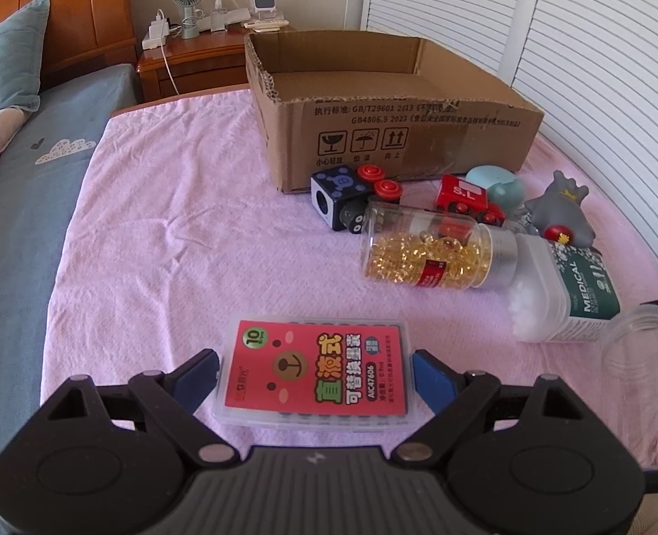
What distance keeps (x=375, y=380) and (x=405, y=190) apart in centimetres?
17.5

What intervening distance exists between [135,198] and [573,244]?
0.333m

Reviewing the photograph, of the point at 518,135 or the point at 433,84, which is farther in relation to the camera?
the point at 433,84

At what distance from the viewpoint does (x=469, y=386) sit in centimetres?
9.0

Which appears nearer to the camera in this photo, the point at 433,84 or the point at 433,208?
the point at 433,208

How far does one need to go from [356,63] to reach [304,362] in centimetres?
41.8

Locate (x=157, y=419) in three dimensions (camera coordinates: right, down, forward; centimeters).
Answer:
(-4.0, 3.6, 6.6)

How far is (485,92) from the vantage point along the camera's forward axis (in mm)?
315

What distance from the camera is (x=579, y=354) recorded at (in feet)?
0.587

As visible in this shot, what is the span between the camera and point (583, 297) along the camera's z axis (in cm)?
15.6

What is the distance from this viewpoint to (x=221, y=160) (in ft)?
0.893

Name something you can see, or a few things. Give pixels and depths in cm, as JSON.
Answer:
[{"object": "flat red refill case", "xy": [317, 371], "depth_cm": 13.7}, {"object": "open cardboard box", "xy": [392, 120], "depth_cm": 21.7}, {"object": "pink cloth", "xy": [175, 242], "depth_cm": 21.1}, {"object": "capsule bottle", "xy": [437, 255], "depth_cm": 17.6}]

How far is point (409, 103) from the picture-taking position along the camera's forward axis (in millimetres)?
210

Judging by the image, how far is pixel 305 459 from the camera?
2.20 inches

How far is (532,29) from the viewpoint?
459 millimetres

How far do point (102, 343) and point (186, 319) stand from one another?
0.182 feet

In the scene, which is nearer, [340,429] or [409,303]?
[340,429]

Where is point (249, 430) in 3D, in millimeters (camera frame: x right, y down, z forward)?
(-37, 77, 144)
